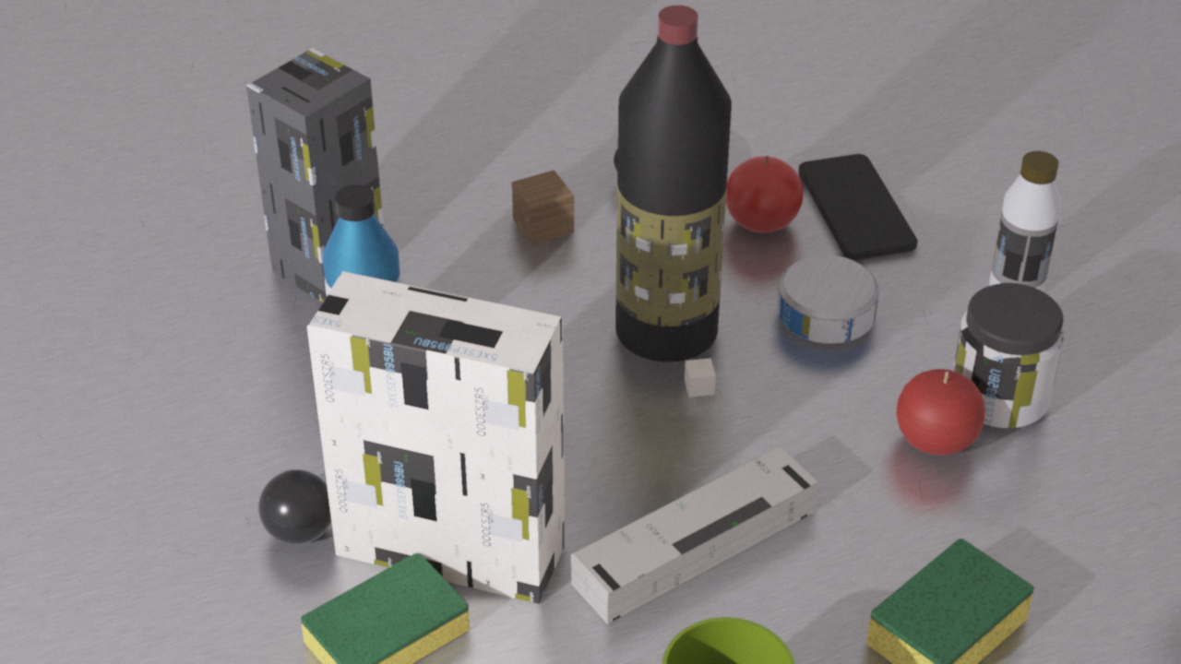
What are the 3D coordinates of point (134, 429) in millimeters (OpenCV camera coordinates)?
(-368, 79, 1557)

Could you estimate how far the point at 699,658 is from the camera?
1.313 m

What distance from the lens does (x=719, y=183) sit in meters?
1.517

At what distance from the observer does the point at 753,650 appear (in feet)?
4.291

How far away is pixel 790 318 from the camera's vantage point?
163.4 cm

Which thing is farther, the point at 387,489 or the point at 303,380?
the point at 303,380

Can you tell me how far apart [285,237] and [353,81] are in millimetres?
163

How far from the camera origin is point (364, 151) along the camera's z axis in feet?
5.313

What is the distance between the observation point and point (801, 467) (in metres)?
1.478

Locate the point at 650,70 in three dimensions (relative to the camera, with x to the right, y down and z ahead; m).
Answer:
(0.046, -0.198, 1.463)

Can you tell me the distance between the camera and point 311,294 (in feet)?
5.512

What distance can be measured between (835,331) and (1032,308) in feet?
0.569

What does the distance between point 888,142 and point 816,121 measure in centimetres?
7.5

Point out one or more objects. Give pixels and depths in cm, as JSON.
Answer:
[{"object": "box", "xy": [310, 158], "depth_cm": 156.9}, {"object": "bottle", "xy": [671, 195], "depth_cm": 150.3}]

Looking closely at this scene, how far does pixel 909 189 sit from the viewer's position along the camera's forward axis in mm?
1798

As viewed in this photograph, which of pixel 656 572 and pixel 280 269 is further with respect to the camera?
pixel 280 269

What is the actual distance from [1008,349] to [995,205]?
311 millimetres

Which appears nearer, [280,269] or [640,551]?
[640,551]
